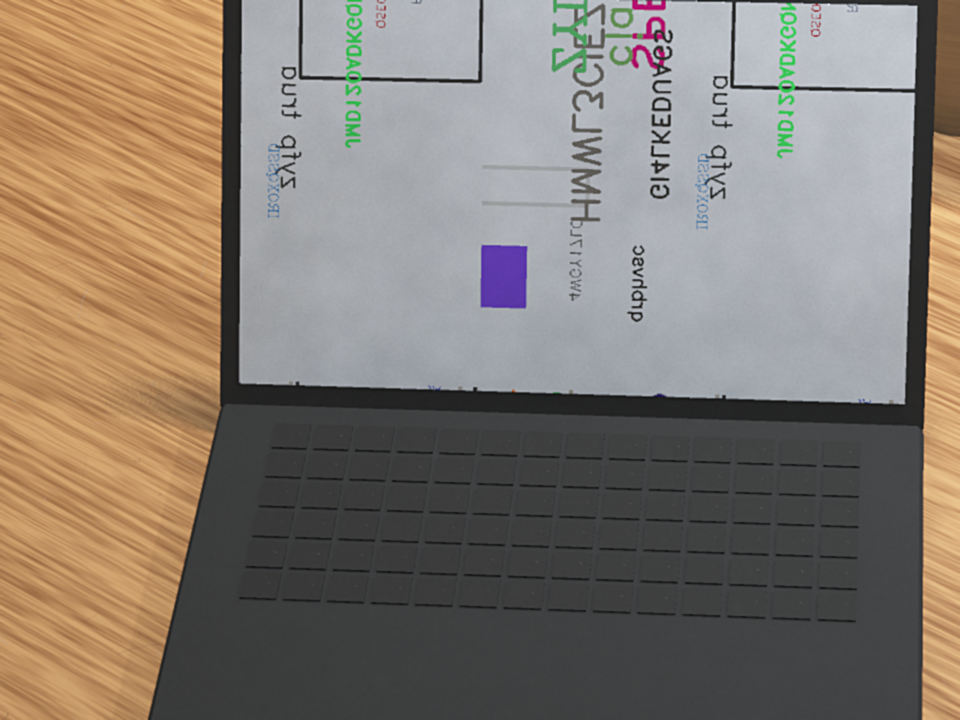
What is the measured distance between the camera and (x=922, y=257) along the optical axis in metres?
1.529

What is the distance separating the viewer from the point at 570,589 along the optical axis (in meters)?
1.470

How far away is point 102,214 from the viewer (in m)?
1.700

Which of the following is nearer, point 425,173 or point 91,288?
point 425,173

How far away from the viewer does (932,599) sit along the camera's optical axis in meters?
1.474

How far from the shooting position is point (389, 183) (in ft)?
5.087

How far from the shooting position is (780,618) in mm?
1452

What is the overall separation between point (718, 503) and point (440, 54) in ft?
0.775

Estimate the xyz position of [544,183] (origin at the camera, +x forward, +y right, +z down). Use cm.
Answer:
(154.3, 2.9, -7.9)

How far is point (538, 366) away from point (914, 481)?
0.177 m

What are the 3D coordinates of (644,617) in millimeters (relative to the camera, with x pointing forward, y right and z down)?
(1457, 70, 109)

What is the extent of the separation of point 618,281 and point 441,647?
0.199 metres

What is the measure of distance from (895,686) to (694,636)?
3.45 inches

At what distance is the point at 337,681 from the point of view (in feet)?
4.717

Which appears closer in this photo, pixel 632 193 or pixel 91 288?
pixel 632 193

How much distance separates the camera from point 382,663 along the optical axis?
1444mm

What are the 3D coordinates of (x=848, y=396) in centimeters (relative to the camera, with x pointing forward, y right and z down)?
(154.0, 16.5, 1.6)

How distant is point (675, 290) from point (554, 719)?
227 millimetres

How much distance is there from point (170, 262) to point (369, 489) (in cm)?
20.6

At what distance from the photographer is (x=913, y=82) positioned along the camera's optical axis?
59.82 inches
